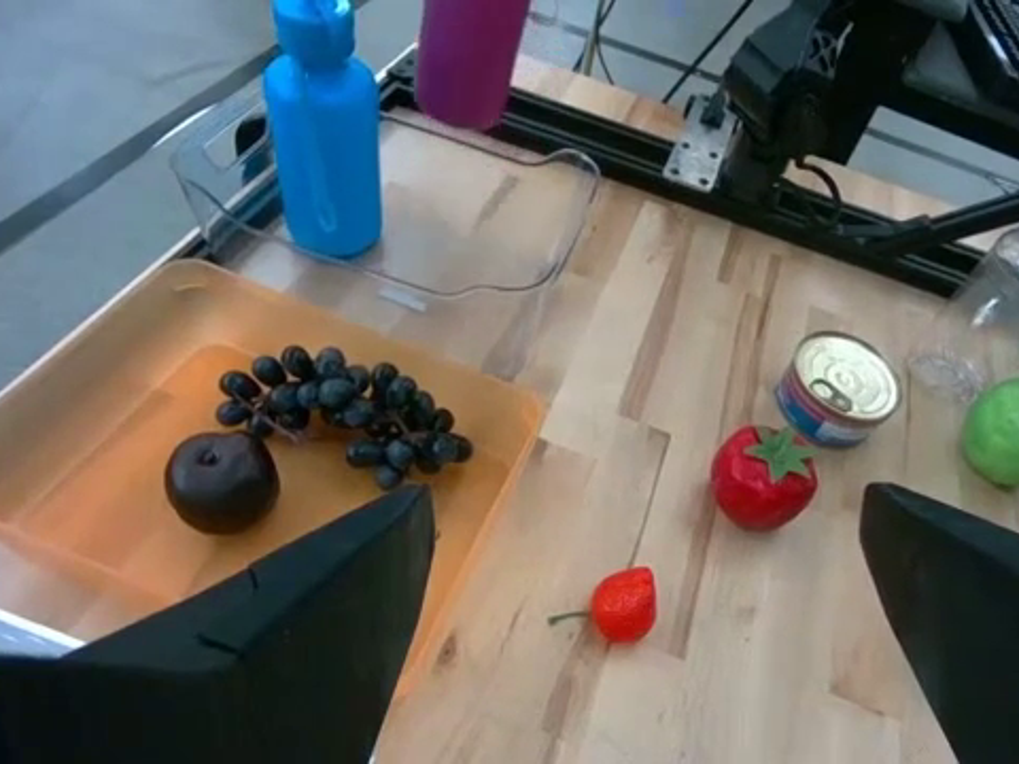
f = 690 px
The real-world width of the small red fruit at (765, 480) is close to 6.4 centimeters.
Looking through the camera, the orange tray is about 38.4 centimeters away.
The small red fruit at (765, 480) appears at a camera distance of 41.9 centimeters.
